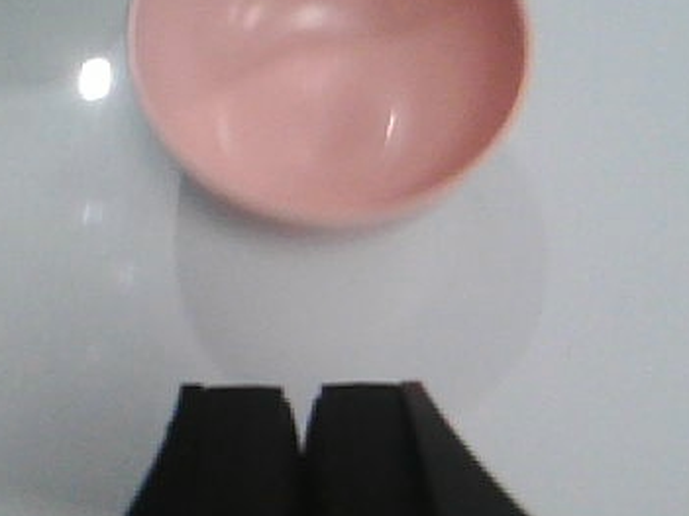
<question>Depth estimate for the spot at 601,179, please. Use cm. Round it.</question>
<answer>38</answer>
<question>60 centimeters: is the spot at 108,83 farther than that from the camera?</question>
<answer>nope</answer>
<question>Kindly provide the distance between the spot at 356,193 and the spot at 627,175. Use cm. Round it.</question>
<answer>11</answer>
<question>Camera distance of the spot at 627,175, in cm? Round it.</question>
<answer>38</answer>
